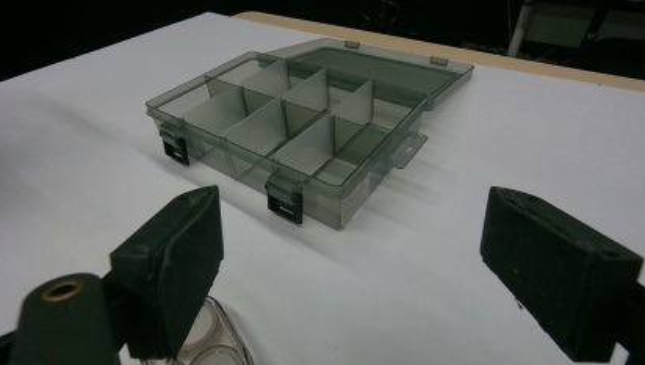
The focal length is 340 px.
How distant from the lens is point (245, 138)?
25.6 centimetres

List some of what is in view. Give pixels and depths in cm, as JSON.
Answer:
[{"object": "case", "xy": [210, 343], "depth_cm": 15.5}]

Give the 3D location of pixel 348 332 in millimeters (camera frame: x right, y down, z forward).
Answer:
(13, 77, 173)

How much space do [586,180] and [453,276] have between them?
0.140 meters

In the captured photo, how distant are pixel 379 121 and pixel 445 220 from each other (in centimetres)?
12.4

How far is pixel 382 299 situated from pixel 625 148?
24.5 cm

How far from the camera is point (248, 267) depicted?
8.13 inches

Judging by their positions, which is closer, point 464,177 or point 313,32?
point 464,177

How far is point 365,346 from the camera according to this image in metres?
0.168

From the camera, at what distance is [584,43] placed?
88.7 cm

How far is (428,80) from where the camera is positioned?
36.3 centimetres

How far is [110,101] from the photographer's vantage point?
380 millimetres

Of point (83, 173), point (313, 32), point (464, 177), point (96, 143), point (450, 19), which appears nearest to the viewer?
point (464, 177)

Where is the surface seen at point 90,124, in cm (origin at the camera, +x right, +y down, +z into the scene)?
(-23.6, -5.9, 34.3)

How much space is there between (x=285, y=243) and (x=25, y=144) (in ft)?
0.945

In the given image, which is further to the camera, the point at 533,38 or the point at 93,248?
the point at 533,38

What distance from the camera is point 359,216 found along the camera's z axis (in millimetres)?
232

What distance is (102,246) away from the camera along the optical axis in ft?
0.732
